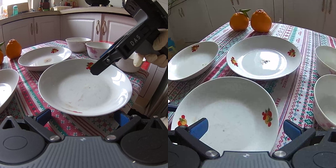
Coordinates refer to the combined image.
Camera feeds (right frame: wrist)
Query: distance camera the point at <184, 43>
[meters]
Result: about 1.570 meters
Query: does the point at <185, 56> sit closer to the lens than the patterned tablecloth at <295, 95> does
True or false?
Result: false
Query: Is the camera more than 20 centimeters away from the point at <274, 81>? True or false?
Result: true
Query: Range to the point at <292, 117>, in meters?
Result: about 0.193 meters
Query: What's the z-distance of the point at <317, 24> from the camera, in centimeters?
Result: about 82.5 centimeters
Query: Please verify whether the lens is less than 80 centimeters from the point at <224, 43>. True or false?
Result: true
